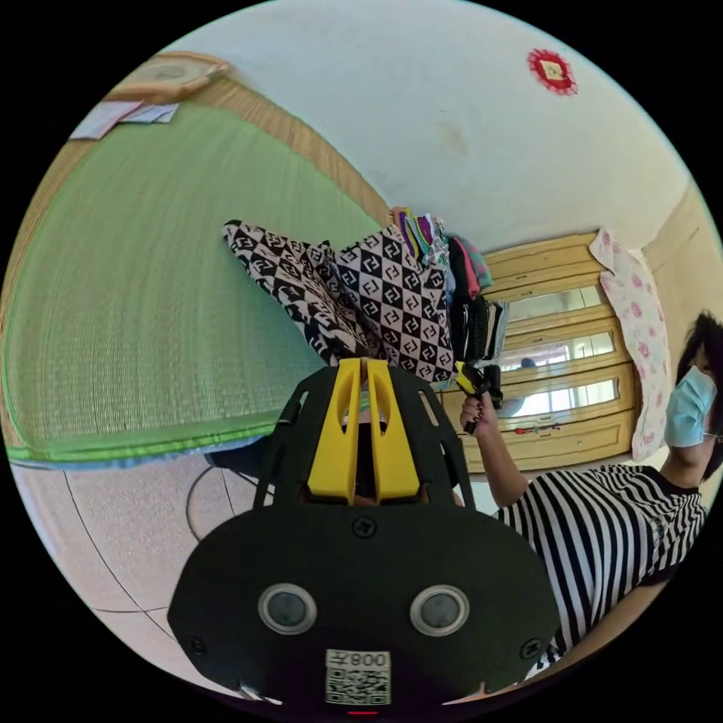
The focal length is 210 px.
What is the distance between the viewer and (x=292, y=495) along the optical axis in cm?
5.8

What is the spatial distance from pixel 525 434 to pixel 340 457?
1.942 m

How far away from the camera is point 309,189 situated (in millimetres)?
436

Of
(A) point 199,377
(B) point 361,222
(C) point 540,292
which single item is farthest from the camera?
(C) point 540,292

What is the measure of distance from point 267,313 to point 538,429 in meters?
1.948

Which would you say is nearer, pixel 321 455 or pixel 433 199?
pixel 321 455

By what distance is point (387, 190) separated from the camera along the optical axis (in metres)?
0.827

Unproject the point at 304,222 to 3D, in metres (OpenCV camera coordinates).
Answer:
(-0.144, -0.340, 0.417)

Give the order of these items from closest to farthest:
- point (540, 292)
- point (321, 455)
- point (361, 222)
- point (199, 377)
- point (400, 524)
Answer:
point (400, 524) < point (321, 455) < point (199, 377) < point (361, 222) < point (540, 292)

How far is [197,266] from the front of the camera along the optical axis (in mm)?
224

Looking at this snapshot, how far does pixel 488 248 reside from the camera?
1410 mm

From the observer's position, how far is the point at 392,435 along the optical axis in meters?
0.078

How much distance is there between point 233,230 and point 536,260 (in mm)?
1989

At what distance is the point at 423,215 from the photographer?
903mm

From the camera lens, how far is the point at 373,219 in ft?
2.514

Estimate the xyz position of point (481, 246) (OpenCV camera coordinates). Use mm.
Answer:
(928, -972, 1394)

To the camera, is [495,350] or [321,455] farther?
[495,350]

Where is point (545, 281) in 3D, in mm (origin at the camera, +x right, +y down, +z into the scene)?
(1424, -684, 1235)

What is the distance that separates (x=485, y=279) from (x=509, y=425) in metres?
1.157

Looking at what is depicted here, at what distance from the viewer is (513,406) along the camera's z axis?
144.1 cm

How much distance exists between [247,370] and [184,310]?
0.122 metres

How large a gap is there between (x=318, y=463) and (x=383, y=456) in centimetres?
2.3

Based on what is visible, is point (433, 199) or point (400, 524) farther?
point (433, 199)
